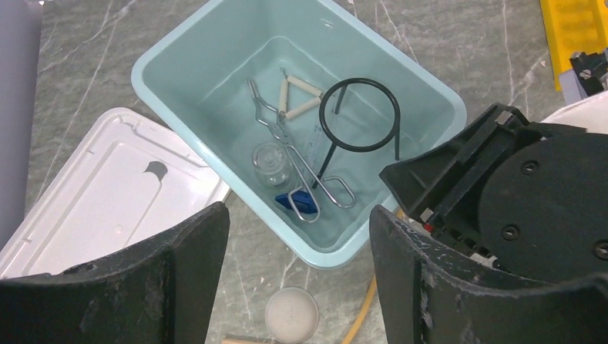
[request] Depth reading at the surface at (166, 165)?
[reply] Approx. 46.3cm.
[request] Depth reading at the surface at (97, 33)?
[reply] Approx. 53.5cm.
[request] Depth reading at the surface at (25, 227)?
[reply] Approx. 43.8cm.
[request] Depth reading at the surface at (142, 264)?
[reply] Approx. 8.0cm.
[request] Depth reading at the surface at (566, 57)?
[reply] Approx. 46.6cm.
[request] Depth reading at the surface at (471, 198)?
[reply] Approx. 21.2cm.
